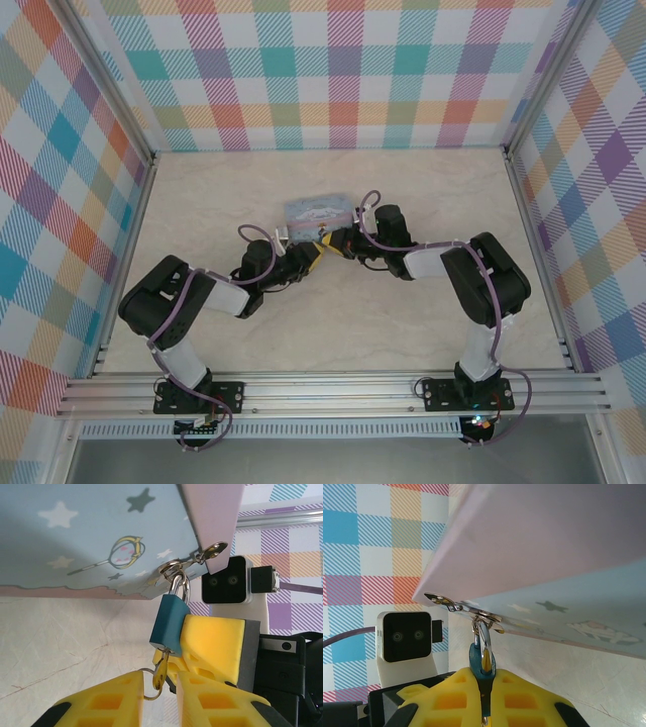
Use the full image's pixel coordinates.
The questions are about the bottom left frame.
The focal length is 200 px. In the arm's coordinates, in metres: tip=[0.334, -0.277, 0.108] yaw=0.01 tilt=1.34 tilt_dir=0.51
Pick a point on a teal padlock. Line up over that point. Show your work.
Teal padlock: pixel (170, 623)
Spot straight below the gripper: (13, 668)
Gap right in the image ≈ -0.006 m, after correcting for the viewing angle (in raw pixels, the point is right of the landing spot)
Gap up in the image ≈ 0.027 m
Image right, in the arm's axes = (cos(yaw), sin(yaw)) = (cos(0.01), sin(0.01)) = (1.000, 0.010)
Image up, in the arm's axes = (-sin(yaw), cos(yaw)) = (-0.010, 1.000)
Move = gap right × image right + gap up × image up = -0.006 × (1.000, 0.010) + 0.027 × (-0.010, 1.000) = (-0.006, 0.027) m
Goal = tip + move = (0.334, -0.277) + (-0.006, 0.027) = (0.328, -0.250) m
Length of the move = √((-0.006)² + 0.027²) = 0.028 m
Lined up before the move (within 0.02 m)? 0.028 ≥ 0.02, so no
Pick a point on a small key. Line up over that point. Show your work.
Small key: pixel (160, 671)
Spot straight below the gripper: (13, 668)
Gap right in the image ≈ -0.002 m
Gap up in the image ≈ 0.005 m
Image right, in the arm's axes = (cos(yaw), sin(yaw)) = (cos(0.01), sin(0.01)) = (1.000, 0.010)
Image up, in the arm's axes = (-sin(yaw), cos(yaw)) = (-0.010, 1.000)
Move = gap right × image right + gap up × image up = -0.002 × (1.000, 0.010) + 0.005 × (-0.010, 1.000) = (-0.002, 0.005) m
Goal = tip + move = (0.334, -0.277) + (-0.002, 0.005) = (0.332, -0.272) m
Length of the move = √((-0.002)² + 0.005²) = 0.005 m
Lined up before the move (within 0.02 m)? 0.005 < 0.02, so yes
